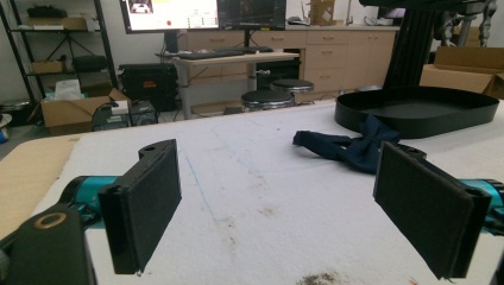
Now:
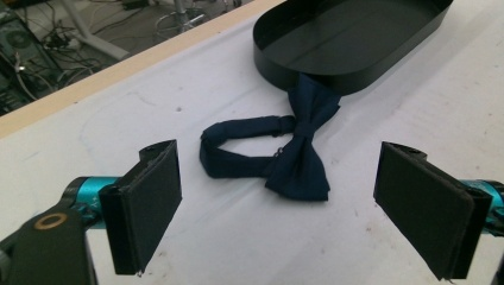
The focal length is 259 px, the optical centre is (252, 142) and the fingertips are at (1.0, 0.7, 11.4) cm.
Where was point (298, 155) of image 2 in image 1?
[365, 148]
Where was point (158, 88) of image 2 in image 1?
[265, 120]
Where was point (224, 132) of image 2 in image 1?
[311, 135]
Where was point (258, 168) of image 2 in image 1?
[335, 150]
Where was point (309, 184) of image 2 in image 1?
[372, 163]
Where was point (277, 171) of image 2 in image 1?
[349, 151]
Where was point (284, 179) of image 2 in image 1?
[354, 157]
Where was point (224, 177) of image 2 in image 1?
[308, 156]
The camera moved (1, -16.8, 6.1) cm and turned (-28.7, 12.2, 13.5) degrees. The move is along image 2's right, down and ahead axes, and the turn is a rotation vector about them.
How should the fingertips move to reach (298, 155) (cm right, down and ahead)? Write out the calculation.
Same point in image 1: (365, 148)
Lens distortion: small
With the camera's turn undone = (365, 148) rotated by (28.7, -12.2, -13.5) degrees = (297, -10)
Parallax in y = -10 − 155 = -165 px
Pixels from centre = -10 − 142 = -152 px
Depth = (focal length × move down − pixels from centre × move ahead) ÷ parallax = (259 × (-16.8) − (-152) × 6.1) ÷ (-165) = (-4351.2 − (-927.2)) ÷ (-165) = -3424 ÷ (-165) = 20.8 cm
Right of the camera = (x − centre x) × depth ÷ focal length = (298 − 252) × 20.8 ÷ 259 = 3.7 cm
Down from the camera = (y − centre y) × depth ÷ focal length = (155 − 142) × 20.8 ÷ 259 = 1.0 cm
From the fingertips = (right, down, depth) − fingertips = (3.7, 1.0, 20.8) − (1.0, 0.7, 11.4) = (2.7, 0.3, 9.4) cm
Between the fingers? no
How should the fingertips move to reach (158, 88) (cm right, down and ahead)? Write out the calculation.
Same point in image 1: (265, 120)
Lens distortion: small
With the camera's turn undone = (265, 120) rotated by (28.7, -12.2, -13.5) degrees = (181, -26)
Parallax in y = -26 − 88 = -114 px
Pixels from centre = -26 − 142 = -168 px
Depth = (focal length × move down − pixels from centre × move ahead) ÷ parallax = (259 × (-16.8) − (-168) × 6.1) ÷ (-114) = (-4351.2 − (-1024.8)) ÷ (-114) = -3326.4 ÷ (-114) = 29.2 cm
Right of the camera = (x − centre x) × depth ÷ focal length = (158 − 252) × 29.2 ÷ 259 = -10.6 cm
Down from the camera = (y − centre y) × depth ÷ focal length = (88 − 142) × 29.2 ÷ 259 = -6.1 cm
From the fingertips = (right, down, depth) − fingertips = (-10.6, -6.1, 29.2) − (1.0, 0.7, 11.4) = (-11.6, -6.8, 17.8) cm
Between the fingers? no
